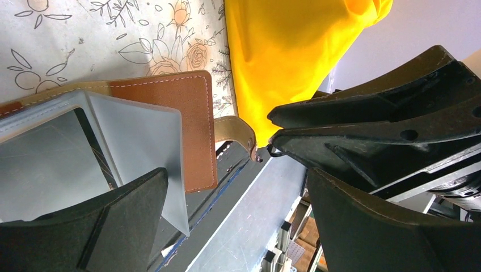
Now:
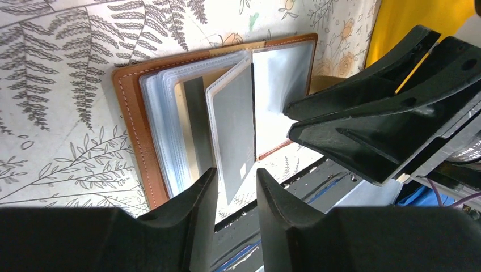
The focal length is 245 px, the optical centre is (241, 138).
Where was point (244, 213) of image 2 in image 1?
hidden
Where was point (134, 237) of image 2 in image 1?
on the gripper
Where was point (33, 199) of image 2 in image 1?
out of view
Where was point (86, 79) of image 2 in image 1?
out of view
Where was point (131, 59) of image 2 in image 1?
out of view
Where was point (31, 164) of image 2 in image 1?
out of view
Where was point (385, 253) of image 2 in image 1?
on the gripper
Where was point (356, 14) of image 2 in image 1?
out of view
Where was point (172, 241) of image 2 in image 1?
on the gripper
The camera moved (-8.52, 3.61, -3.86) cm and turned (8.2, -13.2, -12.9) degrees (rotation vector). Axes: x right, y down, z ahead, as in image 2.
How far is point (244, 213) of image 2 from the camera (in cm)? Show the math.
In image 1: hidden, so can't triangulate
Depth by eye ≈ 25.2 cm
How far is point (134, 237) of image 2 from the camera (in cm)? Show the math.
In image 1: it moves with the camera, so can't triangulate
Depth by eye ≈ 4.0 cm
